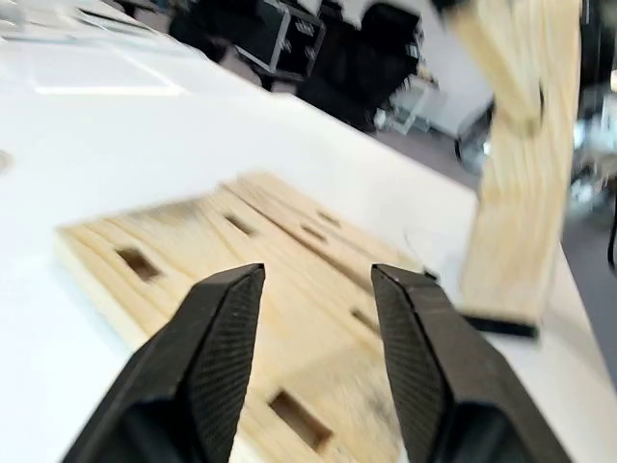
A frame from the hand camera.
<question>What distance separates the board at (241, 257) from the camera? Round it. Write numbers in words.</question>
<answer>twenty-two centimetres</answer>
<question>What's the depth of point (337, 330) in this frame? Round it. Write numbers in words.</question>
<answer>nineteen centimetres</answer>
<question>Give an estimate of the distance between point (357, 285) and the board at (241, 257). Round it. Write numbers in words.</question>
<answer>ten centimetres</answer>
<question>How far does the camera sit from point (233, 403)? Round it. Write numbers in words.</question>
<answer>seven centimetres</answer>
